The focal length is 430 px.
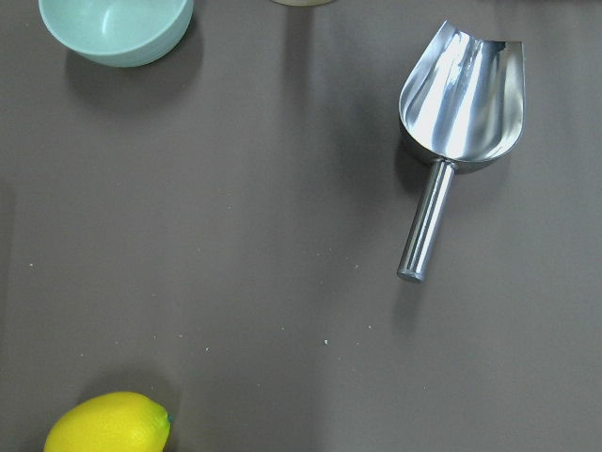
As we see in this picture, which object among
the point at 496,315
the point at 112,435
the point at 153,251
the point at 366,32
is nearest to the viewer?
the point at 112,435

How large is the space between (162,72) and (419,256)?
291 millimetres

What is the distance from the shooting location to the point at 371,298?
35.5 centimetres

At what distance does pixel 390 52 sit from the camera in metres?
0.399

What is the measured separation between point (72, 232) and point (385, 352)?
28.7cm

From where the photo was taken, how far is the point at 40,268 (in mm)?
379

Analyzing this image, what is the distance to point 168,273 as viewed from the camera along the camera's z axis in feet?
1.215

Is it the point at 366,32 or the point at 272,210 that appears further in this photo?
the point at 366,32

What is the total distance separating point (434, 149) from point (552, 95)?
132 mm

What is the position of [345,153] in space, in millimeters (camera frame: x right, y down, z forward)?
(38, -62, 382)

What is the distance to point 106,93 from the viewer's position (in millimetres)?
410

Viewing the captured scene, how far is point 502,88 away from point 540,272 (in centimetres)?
15.3

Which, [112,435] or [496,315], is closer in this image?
[112,435]

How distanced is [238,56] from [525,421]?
1.281ft

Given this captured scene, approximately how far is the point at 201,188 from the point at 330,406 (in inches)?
8.29

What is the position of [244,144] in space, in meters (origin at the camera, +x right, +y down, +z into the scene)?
(-0.052, -0.072, 0.390)

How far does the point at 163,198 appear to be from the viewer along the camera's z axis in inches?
15.14

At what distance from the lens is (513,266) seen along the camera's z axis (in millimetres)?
352

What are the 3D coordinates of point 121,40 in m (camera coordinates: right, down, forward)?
(-0.171, -0.174, 0.413)

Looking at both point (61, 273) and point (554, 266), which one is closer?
point (554, 266)

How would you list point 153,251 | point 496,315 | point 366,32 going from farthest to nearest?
point 366,32
point 153,251
point 496,315

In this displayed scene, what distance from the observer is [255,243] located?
1.216 ft

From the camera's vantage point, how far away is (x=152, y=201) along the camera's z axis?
384 millimetres
